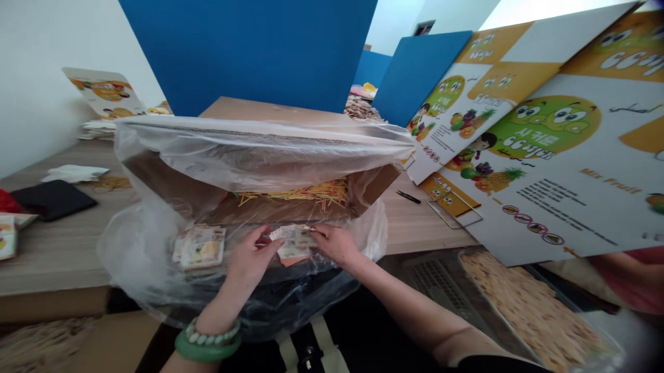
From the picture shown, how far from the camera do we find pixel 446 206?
2.035 ft

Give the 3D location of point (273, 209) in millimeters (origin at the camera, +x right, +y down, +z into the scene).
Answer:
(-145, 84, 436)

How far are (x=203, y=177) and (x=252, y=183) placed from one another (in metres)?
0.05

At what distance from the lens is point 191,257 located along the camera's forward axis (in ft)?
1.08

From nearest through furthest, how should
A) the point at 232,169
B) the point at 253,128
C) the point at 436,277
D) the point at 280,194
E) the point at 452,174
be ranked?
the point at 232,169, the point at 253,128, the point at 280,194, the point at 452,174, the point at 436,277

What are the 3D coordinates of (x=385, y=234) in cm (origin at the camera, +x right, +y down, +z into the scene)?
(15.0, 16.5, 41.6)

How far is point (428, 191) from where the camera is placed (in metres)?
0.69

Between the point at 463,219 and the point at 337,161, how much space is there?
2.068 ft

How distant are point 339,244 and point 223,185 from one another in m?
0.24

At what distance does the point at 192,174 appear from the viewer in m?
0.17

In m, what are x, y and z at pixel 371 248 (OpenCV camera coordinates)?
(0.105, 0.198, 0.385)

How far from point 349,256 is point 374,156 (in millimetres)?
234

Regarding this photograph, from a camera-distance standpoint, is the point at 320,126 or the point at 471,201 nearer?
the point at 320,126

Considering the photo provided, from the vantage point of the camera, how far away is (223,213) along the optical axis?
41.0 cm

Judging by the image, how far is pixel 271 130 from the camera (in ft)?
0.71

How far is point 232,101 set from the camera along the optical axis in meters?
0.45

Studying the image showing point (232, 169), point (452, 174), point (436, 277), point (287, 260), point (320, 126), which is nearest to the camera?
point (232, 169)

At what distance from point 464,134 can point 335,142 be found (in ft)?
1.79

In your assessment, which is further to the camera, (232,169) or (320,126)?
(320,126)

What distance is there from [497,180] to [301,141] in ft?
1.98

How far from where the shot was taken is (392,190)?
68.1cm

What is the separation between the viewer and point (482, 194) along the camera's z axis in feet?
1.69

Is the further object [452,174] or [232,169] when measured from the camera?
[452,174]
